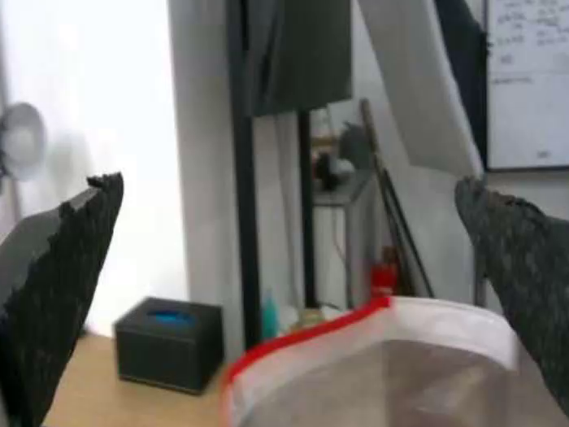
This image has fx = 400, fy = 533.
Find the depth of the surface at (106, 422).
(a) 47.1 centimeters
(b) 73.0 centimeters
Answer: b
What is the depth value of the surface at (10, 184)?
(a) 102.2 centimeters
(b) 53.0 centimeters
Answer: a
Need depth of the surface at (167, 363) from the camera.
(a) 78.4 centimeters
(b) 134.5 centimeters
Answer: a
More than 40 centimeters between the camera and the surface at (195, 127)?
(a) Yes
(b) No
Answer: a
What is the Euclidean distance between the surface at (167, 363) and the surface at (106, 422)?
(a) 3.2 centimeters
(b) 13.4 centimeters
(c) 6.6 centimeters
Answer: b
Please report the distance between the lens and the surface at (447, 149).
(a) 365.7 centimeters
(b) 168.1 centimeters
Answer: b
